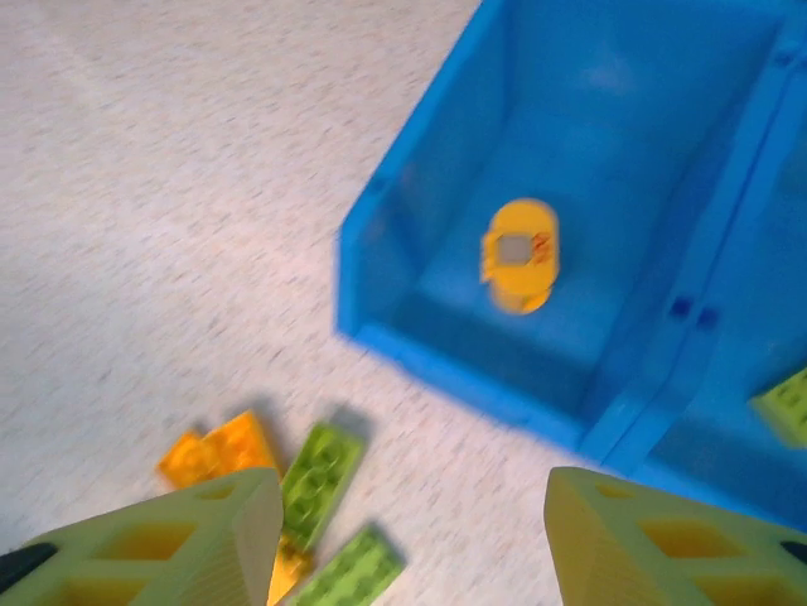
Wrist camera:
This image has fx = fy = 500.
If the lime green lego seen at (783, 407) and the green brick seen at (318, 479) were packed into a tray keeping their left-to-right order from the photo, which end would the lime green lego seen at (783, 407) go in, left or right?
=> right
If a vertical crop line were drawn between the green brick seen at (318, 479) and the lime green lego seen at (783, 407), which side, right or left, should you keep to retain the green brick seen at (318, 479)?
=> left
